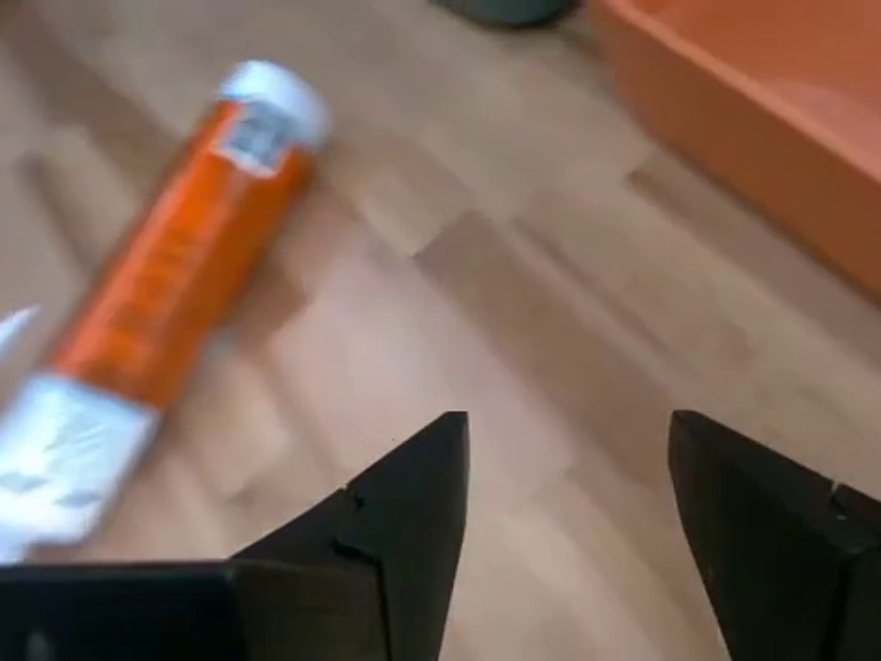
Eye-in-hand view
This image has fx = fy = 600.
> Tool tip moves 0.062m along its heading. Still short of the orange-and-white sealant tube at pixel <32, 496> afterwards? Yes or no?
Yes
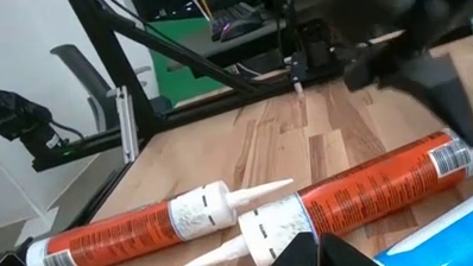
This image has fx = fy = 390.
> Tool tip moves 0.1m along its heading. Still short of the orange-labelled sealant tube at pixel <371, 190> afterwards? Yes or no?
Yes
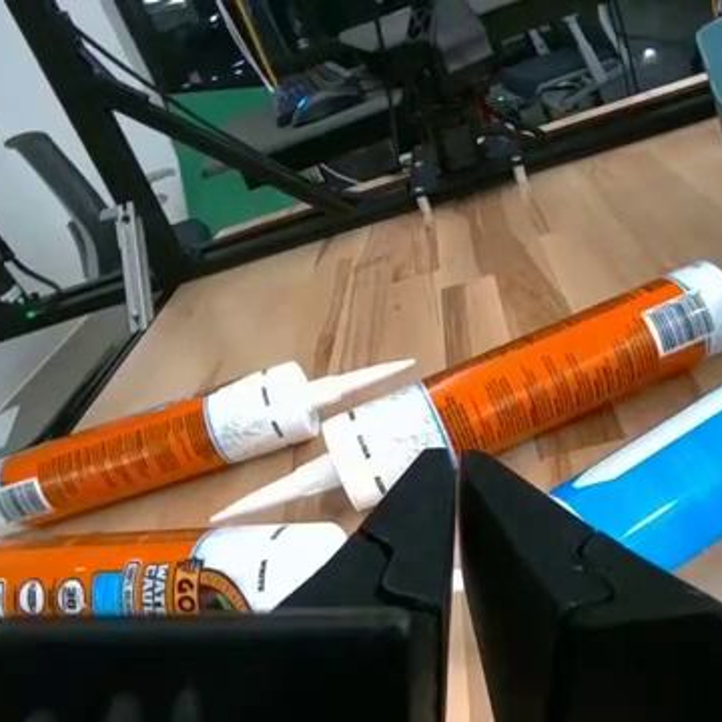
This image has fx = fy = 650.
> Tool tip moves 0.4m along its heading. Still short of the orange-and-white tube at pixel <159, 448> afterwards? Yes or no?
No
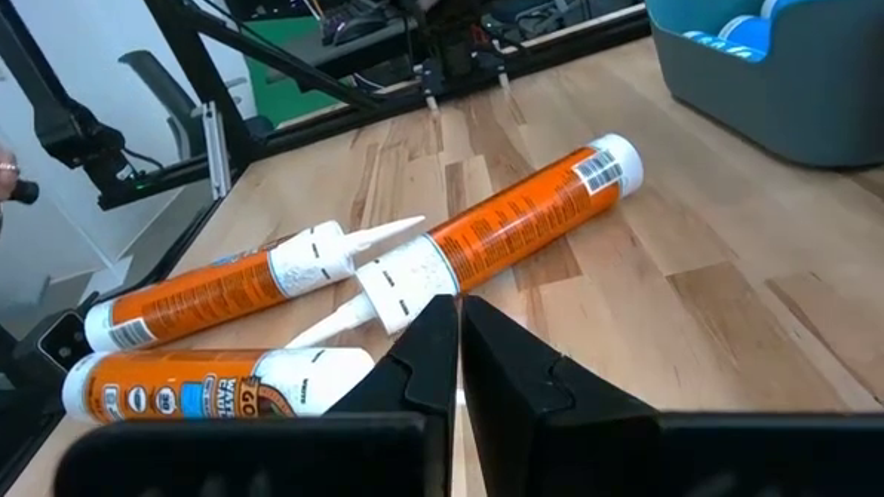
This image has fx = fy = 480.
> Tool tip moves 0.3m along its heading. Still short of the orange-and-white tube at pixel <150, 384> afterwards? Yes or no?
No
